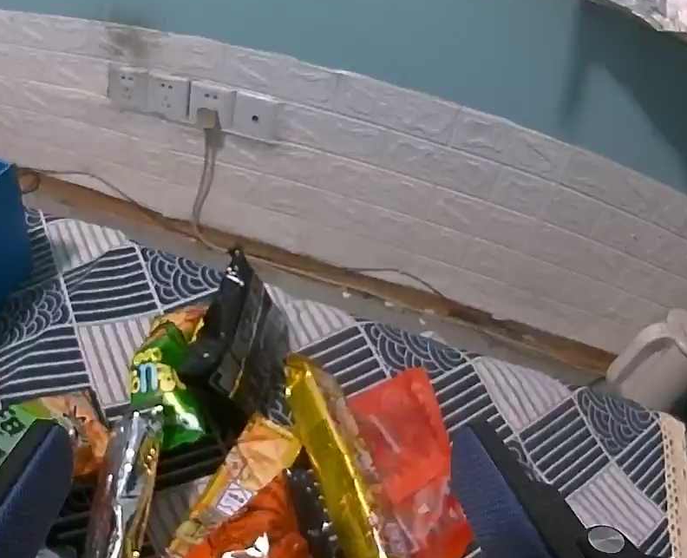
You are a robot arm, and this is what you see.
Q: Tell me how far into the scene the spot at (584,160) sits, measured from the camera.
A: Approx. 80.7 centimeters.
Q: Find a green packet and give the pixel.
A: (160,381)
Q: Point to a gold bar packet, then give the depth in centimetres.
A: (345,497), 31.9 centimeters
Q: Where in the image do you see a white kettle, and how far from the camera (in centimetres)?
A: (664,368), 81.0 centimeters
Q: Need the farther of the spot at (322,337) and the black packet at pixel (239,334) from the camera.
A: The spot at (322,337).
